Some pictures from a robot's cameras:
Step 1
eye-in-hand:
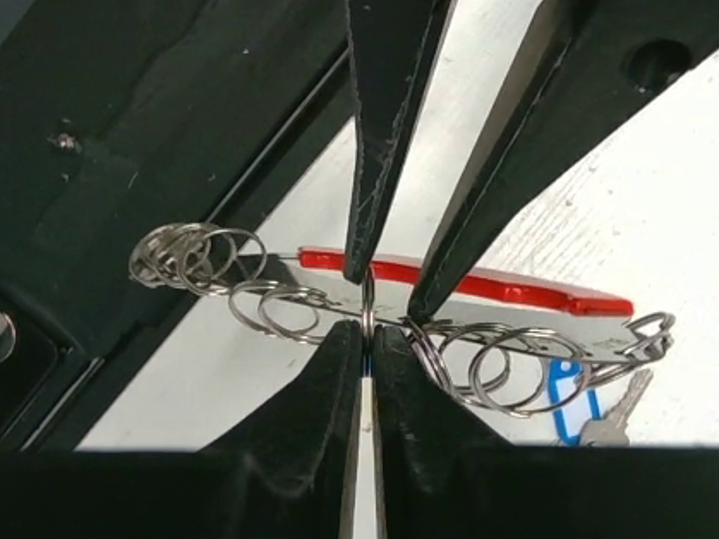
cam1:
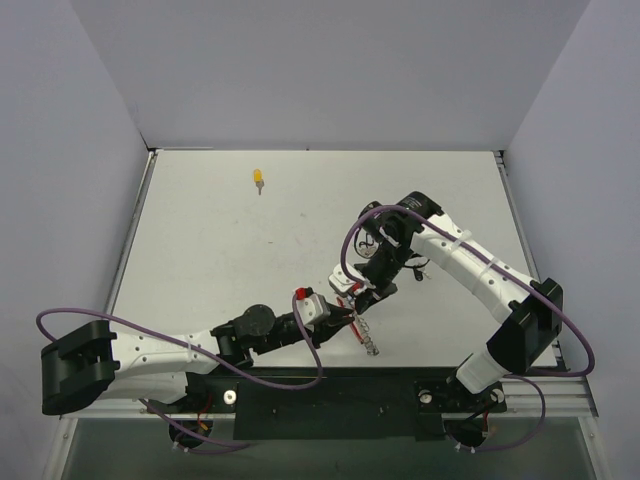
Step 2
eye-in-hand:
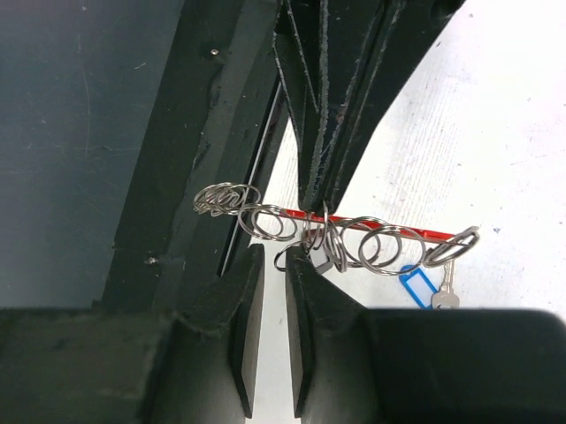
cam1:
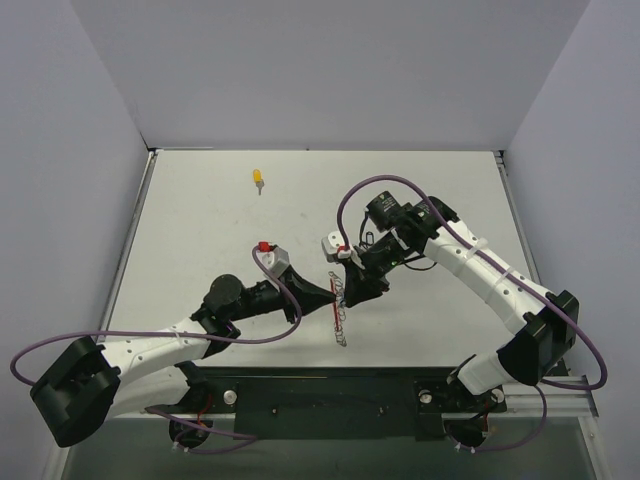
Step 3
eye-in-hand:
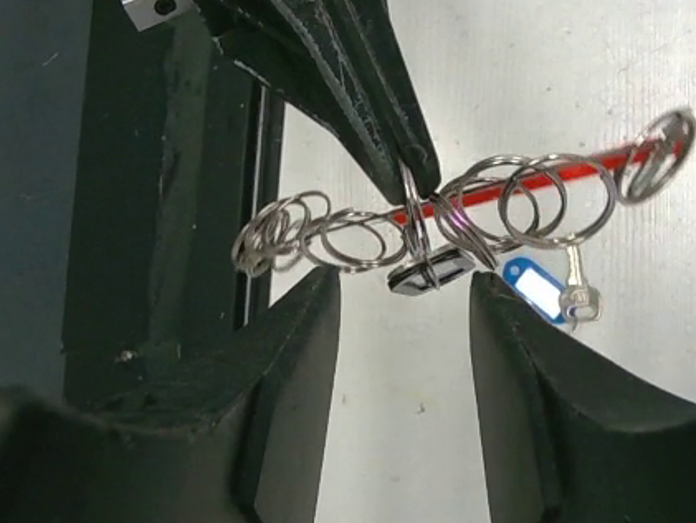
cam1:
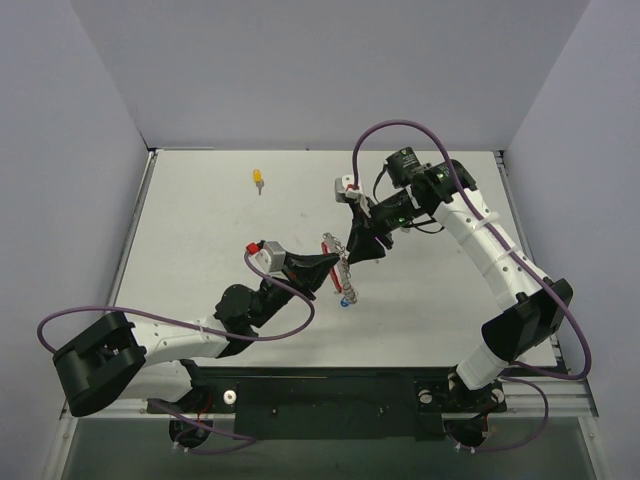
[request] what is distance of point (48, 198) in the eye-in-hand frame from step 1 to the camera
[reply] 343 mm
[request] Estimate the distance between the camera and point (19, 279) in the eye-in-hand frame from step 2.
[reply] 432 mm
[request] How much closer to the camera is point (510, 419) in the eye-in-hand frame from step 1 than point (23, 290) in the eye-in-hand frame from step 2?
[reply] 94 mm
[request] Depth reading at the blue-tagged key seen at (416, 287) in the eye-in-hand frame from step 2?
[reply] 328 mm
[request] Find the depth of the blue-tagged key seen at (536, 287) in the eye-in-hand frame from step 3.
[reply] 383 mm
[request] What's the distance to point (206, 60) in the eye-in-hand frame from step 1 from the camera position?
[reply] 331 mm
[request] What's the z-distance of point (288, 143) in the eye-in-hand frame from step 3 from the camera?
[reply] 437 mm
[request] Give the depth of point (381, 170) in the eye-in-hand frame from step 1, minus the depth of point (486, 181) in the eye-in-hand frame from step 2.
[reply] -194 mm
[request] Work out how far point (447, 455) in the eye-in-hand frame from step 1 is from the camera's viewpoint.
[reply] 78 mm
